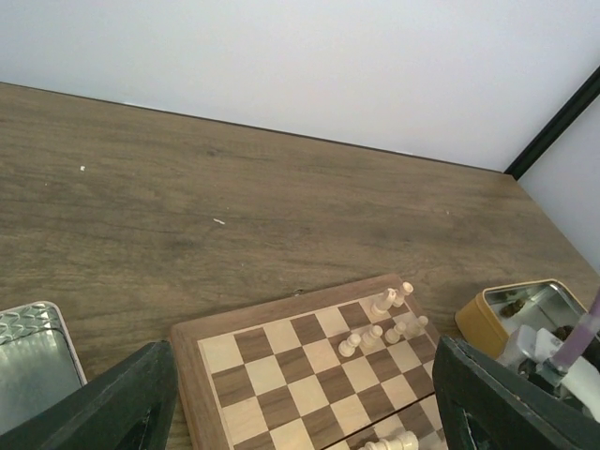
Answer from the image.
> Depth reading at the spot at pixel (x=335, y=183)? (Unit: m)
0.622 m.
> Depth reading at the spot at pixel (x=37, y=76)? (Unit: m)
0.549 m.
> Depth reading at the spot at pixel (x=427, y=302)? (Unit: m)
0.499 m.
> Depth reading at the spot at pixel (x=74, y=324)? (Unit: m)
0.328 m.
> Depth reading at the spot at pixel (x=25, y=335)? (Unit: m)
0.298 m.
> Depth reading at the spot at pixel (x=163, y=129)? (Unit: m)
0.568 m.
